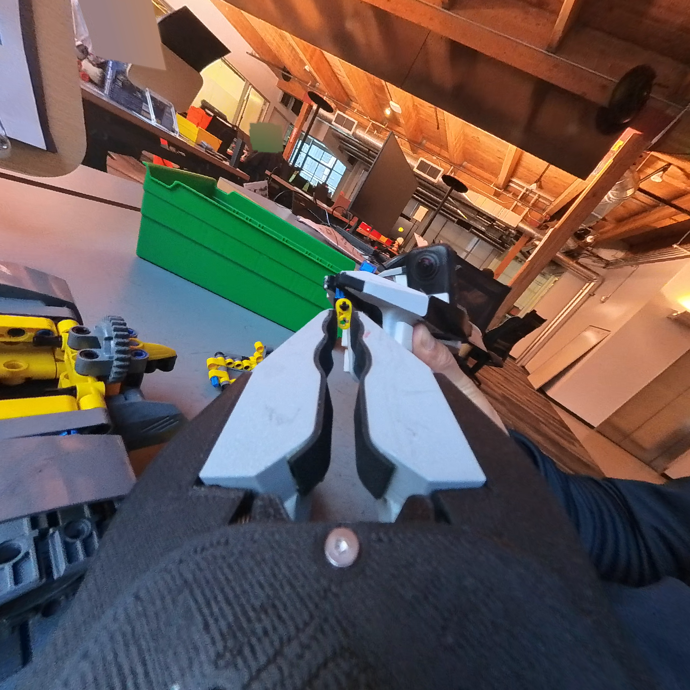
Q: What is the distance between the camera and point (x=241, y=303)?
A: 376 mm
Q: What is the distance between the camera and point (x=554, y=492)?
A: 277 mm
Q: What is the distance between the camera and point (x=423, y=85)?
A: 3464 mm
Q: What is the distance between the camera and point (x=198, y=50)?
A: 1439 mm
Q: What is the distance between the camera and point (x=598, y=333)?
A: 4795 mm
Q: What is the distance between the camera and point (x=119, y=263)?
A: 312 mm
